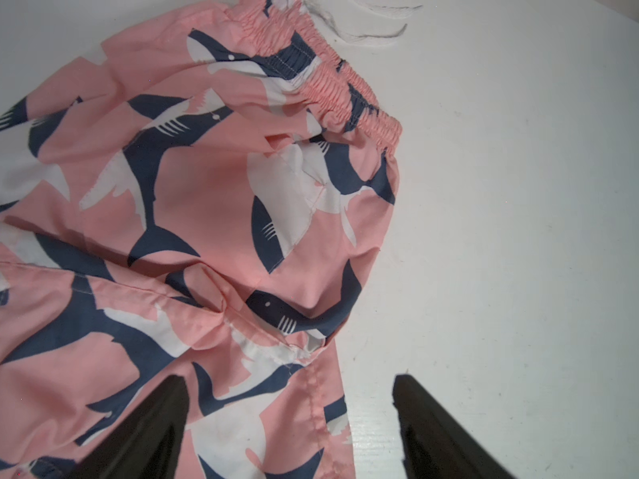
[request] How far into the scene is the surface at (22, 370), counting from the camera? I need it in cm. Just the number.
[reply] 12.3
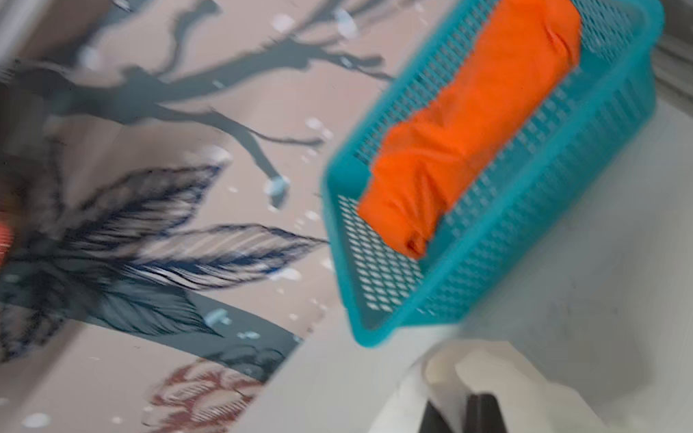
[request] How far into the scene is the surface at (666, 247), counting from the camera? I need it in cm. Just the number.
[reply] 32.0
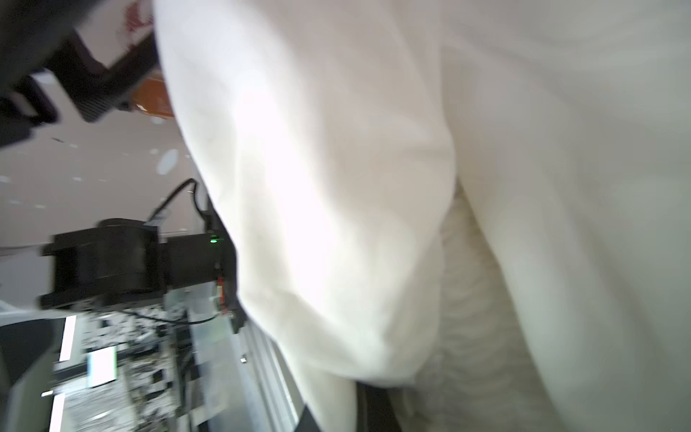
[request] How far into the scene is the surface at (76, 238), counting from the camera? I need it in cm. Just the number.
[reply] 22.5
